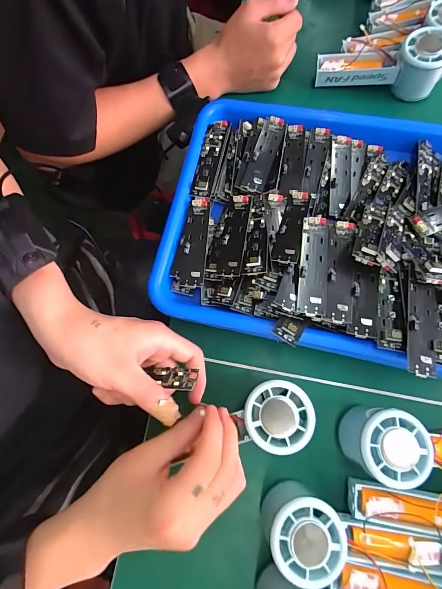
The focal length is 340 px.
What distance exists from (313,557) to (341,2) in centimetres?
72.6

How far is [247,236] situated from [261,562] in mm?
298

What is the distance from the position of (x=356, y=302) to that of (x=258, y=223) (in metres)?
0.118

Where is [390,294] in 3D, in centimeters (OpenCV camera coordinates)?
(14.9, -0.1, 29.9)

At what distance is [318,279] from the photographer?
0.969 ft

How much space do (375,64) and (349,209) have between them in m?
0.218

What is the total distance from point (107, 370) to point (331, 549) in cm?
21.7

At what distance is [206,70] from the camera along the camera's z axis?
0.393 meters

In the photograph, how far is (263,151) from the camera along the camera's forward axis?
35.7cm

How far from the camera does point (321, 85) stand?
0.432 meters

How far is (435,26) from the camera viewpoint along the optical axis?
38.5 cm

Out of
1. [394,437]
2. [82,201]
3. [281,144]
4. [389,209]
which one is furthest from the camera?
[82,201]

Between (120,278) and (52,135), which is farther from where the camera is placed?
(120,278)

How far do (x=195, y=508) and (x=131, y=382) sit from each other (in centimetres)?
9.5

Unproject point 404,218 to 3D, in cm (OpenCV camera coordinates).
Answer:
(17.8, -7.5, 32.5)

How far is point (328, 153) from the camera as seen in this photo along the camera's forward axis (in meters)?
0.355

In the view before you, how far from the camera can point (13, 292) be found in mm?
275

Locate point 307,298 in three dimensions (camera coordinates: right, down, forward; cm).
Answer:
(7.4, 0.3, 29.1)

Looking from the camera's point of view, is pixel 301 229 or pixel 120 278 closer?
pixel 301 229

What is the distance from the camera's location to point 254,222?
336 mm

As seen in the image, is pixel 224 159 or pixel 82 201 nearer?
pixel 224 159

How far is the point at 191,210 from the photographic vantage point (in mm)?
344

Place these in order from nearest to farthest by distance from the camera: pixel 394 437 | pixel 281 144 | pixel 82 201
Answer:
pixel 394 437, pixel 281 144, pixel 82 201
